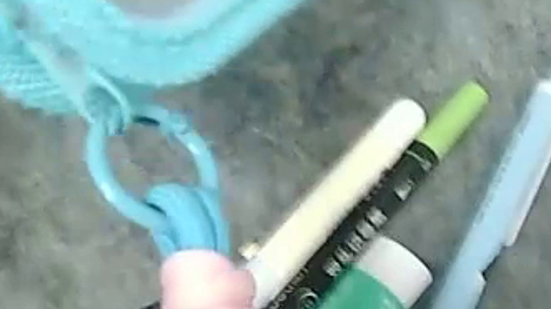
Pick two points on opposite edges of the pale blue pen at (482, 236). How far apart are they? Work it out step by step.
Physical span ≈ 1.2 cm
Edge pixels: (468, 229), (504, 247)
Apparent span = sqrt((504 - 468)^2 + (247 - 229)^2) = 40 px
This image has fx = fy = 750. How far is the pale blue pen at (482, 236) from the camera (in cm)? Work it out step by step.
Distance from the camera = focal length * physical span / apparent span = 750 * 1.2 / 40 = 22.5 cm
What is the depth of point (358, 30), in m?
0.223
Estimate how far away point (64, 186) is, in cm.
20.6
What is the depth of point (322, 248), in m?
0.209
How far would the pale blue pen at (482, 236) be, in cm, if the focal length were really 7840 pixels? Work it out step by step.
Distance from the camera = focal length * physical span / apparent span = 7840 * 1.2 / 40 = 235.2 cm
